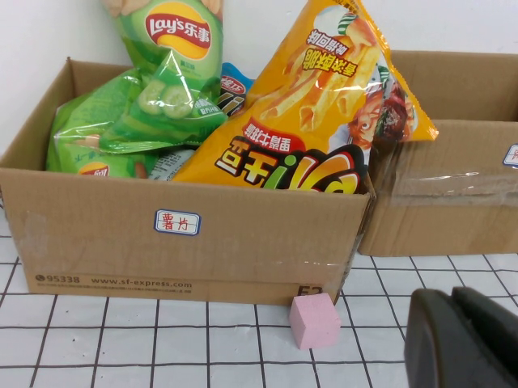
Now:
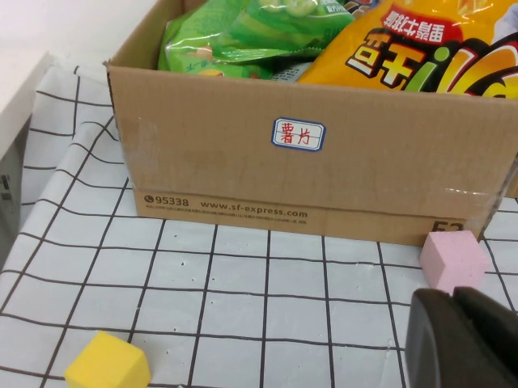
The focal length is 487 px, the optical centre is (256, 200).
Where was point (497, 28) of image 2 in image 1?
[331, 142]
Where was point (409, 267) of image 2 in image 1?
[280, 326]
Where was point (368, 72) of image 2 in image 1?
[233, 172]
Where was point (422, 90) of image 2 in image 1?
[277, 187]
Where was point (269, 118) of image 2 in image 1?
[151, 210]
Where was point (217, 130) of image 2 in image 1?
[103, 219]
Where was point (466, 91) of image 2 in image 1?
[312, 187]
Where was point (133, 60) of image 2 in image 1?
[22, 154]
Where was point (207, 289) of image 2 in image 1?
[97, 364]
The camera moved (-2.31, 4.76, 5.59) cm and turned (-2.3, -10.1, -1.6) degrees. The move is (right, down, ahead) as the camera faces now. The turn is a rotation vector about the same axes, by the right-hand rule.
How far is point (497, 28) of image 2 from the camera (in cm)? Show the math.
In image 1: (331, 142)
Lens distortion: small
Without the rotation = (331, 142) rotated by (2.3, 10.1, 1.6) degrees = (425, 122)
Shift in y = 122 − 28 = 94 px
Pixels from centre = 122 − 200 = -78 px
Depth = (focal length × move down − pixels from centre × move ahead) / shift = (487 × 4.76 − (-78) × 5.59) / 94 = (2318.12 − (-436.02)) / 94 = 2754.14 / 94 = 29.3 cm
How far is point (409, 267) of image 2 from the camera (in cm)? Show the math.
In image 1: (280, 326)
Lens distortion: small
Without the rotation = (280, 326) rotated by (2.3, 10.1, 1.6) degrees = (364, 310)
Shift in x = 364 − 409 = -45 px
Pixels from centre = 364 − 256 = 108 px
Depth = (focal length × move right − pixels from centre × move ahead) / shift = (487 × (-2.31) − 108 × 5.59) / (-45) = (-1124.97 − 603.72) / (-45) = -1728.69 / (-45) = 38.4 cm
